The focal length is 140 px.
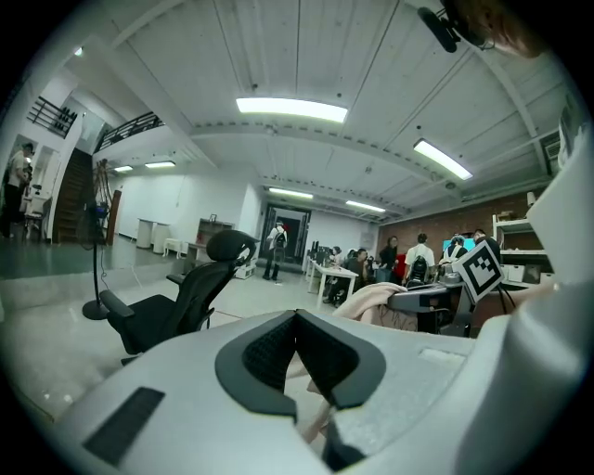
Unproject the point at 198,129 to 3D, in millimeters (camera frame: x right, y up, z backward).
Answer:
(-1803, 1998, -1870)

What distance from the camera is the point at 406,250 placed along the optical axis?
402.5cm

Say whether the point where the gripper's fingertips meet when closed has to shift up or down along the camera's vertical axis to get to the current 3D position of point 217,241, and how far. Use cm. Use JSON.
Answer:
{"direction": "up", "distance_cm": 3.9}

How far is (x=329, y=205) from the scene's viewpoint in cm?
454.1

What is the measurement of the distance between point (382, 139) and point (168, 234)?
5.031 metres

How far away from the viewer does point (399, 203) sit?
387.1 centimetres

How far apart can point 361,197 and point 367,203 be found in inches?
11.74

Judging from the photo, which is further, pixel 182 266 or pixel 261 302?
pixel 182 266

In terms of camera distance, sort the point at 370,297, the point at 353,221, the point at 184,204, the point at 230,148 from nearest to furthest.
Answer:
the point at 370,297 < the point at 230,148 < the point at 184,204 < the point at 353,221

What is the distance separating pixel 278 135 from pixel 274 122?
247 mm

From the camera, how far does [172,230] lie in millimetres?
2962

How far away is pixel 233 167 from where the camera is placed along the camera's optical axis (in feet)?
10.382

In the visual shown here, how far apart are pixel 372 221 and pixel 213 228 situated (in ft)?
17.010

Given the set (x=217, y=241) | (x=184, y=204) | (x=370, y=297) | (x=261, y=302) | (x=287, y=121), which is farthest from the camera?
(x=184, y=204)

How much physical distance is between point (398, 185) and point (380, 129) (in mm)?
1844

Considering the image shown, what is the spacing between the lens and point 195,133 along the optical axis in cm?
186.4

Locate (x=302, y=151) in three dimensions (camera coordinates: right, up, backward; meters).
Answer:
(0.111, 1.729, -2.542)

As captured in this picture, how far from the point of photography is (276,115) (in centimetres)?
169.7

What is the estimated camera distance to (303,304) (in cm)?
250.2

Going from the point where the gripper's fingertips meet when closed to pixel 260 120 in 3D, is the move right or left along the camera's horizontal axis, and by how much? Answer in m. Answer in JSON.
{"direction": "left", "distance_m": 0.582}

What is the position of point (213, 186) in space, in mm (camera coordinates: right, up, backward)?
(-2070, 1309, -3107)

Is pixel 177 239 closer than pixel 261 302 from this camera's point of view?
No

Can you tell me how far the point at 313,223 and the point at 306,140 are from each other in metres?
3.036

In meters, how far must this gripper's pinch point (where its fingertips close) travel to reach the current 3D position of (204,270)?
0.473

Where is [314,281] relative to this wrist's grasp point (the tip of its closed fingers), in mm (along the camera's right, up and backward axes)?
(472, -1136, -3601)

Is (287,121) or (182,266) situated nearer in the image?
(287,121)

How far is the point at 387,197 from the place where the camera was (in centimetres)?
366.6
